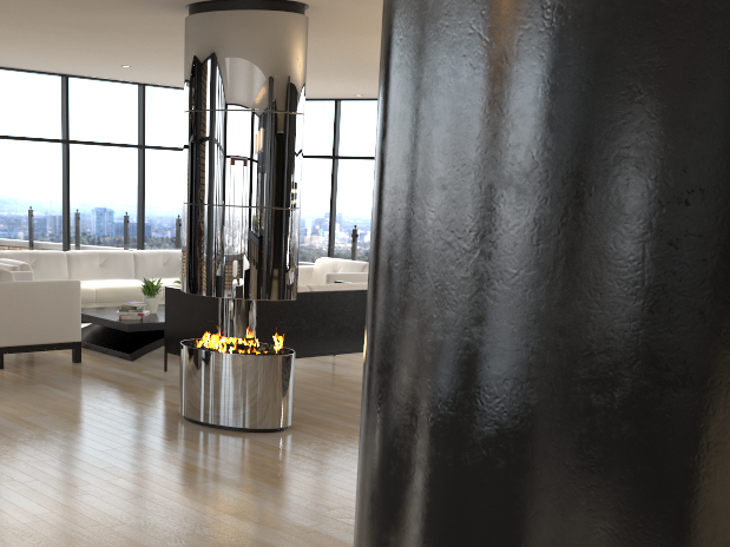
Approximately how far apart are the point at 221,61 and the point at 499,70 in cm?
514

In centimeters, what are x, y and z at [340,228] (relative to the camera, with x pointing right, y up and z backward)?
(-32, 56, -1355)

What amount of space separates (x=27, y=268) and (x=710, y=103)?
957cm

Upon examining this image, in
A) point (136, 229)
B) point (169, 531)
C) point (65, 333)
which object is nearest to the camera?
point (169, 531)

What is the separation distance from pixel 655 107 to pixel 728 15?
0.18 metres

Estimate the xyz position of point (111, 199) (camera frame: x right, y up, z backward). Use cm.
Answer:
(-295, 85, -1219)

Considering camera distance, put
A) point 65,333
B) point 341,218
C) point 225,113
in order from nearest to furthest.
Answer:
point 225,113
point 65,333
point 341,218

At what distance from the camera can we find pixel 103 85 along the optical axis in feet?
39.5

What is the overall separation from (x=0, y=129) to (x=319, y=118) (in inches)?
161

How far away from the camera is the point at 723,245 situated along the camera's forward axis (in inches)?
72.2

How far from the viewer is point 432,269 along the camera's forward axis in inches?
75.8

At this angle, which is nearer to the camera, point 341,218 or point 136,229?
point 136,229

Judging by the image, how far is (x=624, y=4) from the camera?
1.80 metres

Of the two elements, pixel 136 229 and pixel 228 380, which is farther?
pixel 136 229

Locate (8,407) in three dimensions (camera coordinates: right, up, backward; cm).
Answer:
(-255, -94, -727)

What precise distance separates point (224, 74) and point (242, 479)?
2598mm

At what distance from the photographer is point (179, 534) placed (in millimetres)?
4727

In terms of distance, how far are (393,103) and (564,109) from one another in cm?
33

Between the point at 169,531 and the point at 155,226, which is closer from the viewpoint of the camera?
the point at 169,531

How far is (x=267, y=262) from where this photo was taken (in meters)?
6.79

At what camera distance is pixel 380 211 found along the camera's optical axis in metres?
2.04

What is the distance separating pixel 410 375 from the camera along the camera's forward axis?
1.96 m

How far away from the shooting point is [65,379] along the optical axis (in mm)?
8469
